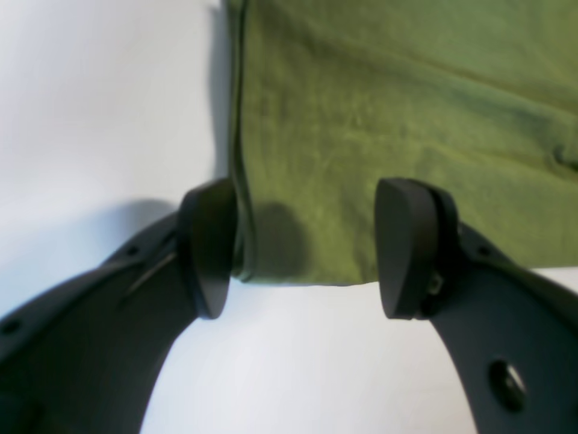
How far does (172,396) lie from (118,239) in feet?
0.199

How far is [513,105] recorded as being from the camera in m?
0.195

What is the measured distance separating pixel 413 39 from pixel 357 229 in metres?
0.113

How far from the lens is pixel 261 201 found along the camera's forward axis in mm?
141

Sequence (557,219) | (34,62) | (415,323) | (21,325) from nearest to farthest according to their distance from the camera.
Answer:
1. (21,325)
2. (34,62)
3. (415,323)
4. (557,219)

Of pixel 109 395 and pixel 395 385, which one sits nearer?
pixel 109 395

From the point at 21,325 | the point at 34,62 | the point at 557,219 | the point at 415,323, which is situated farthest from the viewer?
the point at 557,219

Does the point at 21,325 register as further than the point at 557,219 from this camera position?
No

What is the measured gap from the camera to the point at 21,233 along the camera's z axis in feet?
0.377

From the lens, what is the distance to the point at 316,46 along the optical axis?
0.516 feet

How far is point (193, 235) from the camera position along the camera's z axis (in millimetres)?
84

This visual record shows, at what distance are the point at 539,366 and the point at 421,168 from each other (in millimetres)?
131

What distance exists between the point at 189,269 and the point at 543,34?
0.283m

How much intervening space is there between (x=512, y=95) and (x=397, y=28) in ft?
0.291

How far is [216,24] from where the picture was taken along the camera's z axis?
0.143 meters

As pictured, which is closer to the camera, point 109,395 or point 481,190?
point 109,395

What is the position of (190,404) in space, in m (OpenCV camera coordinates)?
(-0.036, 0.070, 0.124)

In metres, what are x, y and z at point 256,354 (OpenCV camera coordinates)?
(-0.013, 0.056, 0.134)

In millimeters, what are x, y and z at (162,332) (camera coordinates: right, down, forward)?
(-31, 29, 83)

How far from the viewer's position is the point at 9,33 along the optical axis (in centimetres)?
12.0

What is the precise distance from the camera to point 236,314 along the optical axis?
134mm

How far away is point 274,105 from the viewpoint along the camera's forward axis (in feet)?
0.484

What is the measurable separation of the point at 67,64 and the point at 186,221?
0.289 ft
